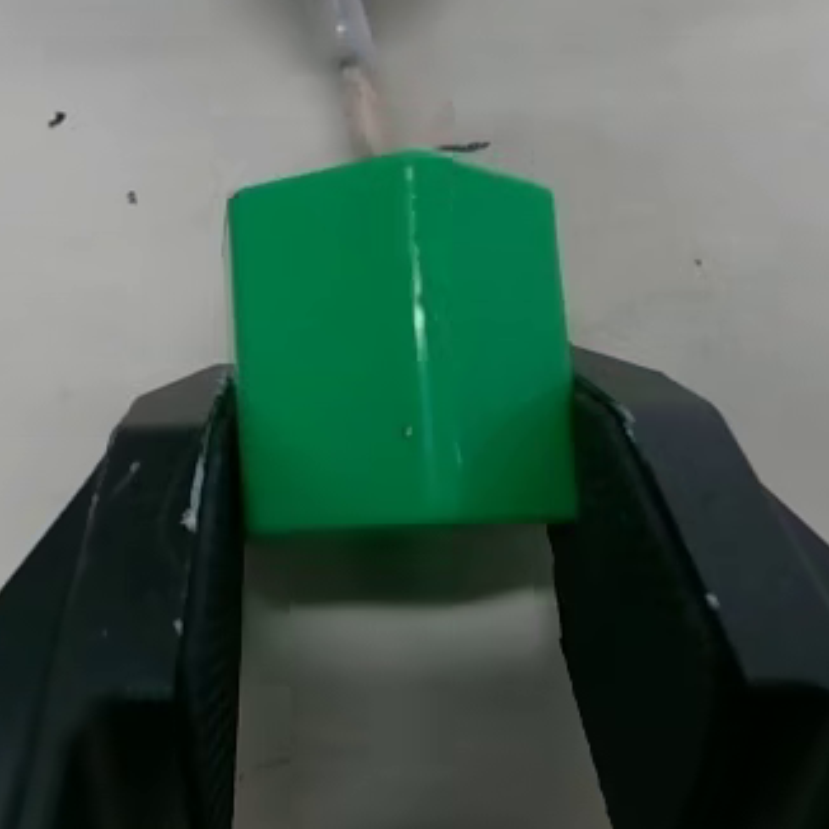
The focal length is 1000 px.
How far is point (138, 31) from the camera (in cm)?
12.4
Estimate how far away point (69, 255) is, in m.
0.11
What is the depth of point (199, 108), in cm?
11.8
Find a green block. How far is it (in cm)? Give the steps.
Location: (400, 326)
Endpoints: (392, 156), (411, 524)
Size in pixels = sqrt((411 - 392)**2 + (524 - 156)**2) = 368 px
Physical size ~ 2.9 cm
Distance from the camera = focal length * physical size / size in pixels = 1000 * 2.9 / 368 = 7.9 cm
